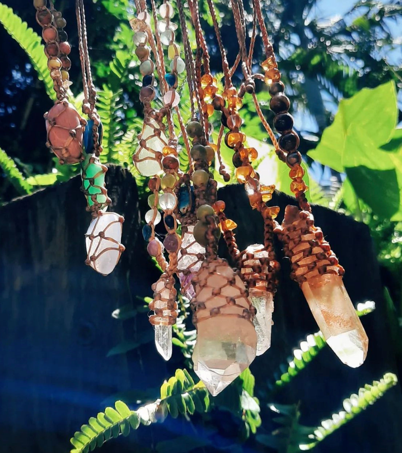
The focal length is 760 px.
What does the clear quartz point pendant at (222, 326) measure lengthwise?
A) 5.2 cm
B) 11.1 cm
A
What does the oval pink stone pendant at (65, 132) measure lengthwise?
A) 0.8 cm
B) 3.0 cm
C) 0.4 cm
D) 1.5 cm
B
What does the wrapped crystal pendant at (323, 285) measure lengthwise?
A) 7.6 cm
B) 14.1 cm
A
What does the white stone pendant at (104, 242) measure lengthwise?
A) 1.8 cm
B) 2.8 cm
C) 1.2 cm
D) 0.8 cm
B
